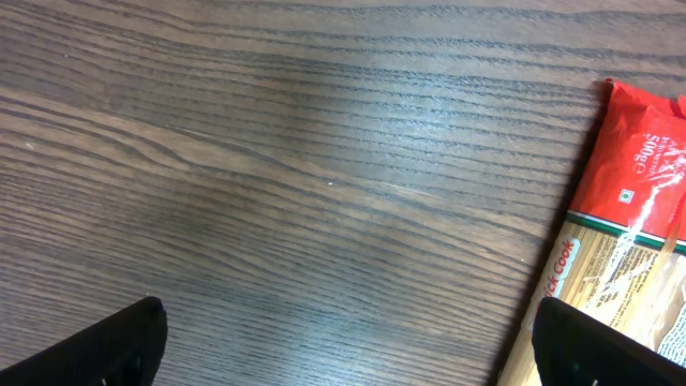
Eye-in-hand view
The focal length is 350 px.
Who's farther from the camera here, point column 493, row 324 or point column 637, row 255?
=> Point column 493, row 324.
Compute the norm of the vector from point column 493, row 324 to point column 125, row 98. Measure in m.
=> 0.224 m.
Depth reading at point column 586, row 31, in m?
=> 0.172 m.
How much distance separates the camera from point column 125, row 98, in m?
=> 0.167 m.
